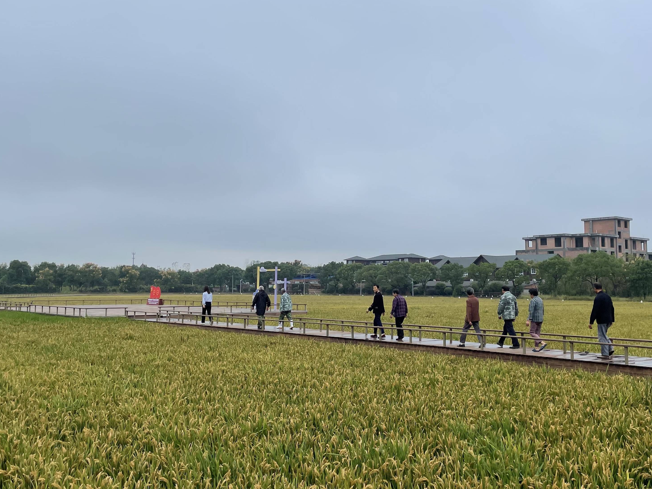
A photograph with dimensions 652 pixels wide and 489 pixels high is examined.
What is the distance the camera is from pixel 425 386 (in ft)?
37.2

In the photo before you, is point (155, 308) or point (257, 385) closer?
point (257, 385)

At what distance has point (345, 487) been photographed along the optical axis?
18.9 feet

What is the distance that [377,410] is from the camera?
9156 mm

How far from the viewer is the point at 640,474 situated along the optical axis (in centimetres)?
607

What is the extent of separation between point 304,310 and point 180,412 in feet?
132

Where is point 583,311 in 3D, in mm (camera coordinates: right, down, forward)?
(20894, 5459, 45328)

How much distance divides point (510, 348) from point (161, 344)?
11.7 m

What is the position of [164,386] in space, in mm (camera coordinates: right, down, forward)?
(-3195, 2818, 11768)

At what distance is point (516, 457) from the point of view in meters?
6.51

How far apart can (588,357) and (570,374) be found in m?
2.37

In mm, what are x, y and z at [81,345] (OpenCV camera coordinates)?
(-8039, 3345, 19755)

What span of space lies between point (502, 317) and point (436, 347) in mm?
2314

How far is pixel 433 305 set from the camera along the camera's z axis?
5962cm

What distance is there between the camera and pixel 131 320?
33.6 metres

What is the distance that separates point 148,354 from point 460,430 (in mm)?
11630

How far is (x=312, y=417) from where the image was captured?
886cm

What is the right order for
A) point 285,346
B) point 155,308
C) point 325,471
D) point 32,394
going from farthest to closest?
point 155,308 → point 285,346 → point 32,394 → point 325,471

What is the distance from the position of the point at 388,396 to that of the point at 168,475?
15.8ft

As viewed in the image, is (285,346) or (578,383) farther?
(285,346)

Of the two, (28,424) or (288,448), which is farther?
(28,424)

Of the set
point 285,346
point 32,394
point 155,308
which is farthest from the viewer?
point 155,308

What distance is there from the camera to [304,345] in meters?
19.5
